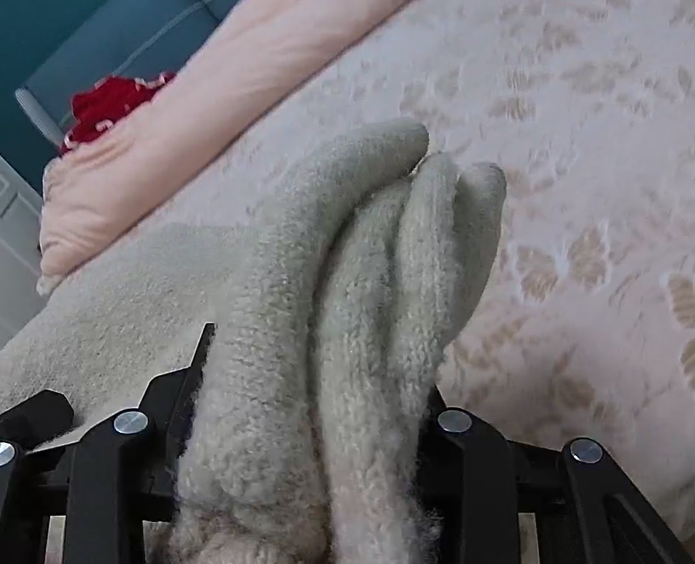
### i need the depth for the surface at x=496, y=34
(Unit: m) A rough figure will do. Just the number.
0.76

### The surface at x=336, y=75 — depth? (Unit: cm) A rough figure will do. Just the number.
107

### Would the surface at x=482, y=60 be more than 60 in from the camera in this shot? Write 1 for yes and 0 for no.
0

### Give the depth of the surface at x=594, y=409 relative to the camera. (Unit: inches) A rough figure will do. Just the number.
12

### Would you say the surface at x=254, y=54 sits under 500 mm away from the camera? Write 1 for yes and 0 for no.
0

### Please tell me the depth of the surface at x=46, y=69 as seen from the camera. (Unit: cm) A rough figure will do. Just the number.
159

